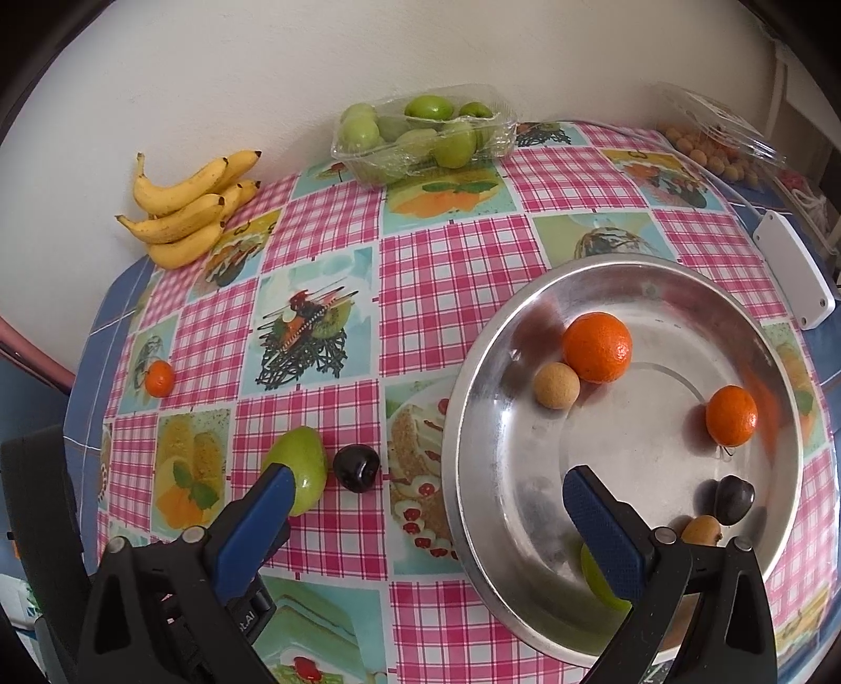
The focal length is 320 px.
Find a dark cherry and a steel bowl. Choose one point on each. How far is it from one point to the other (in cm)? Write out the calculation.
Dark cherry: at (355, 464), depth ≈ 16.5 cm
Steel bowl: at (637, 428), depth ≈ 15.7 cm
Offset in the image plane ≈ 16.2 cm
Depth offset = 16.5 − 15.7 = 0.8 cm
Total distance = √(offset in the image plane² + depth offset²) = √(16.2² + 0.8²) = 16.2 cm
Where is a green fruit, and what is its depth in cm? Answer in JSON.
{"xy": [299, 447], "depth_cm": 16.5}
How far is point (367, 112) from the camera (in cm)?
25.0
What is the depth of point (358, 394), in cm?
20.3
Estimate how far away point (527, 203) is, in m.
0.237
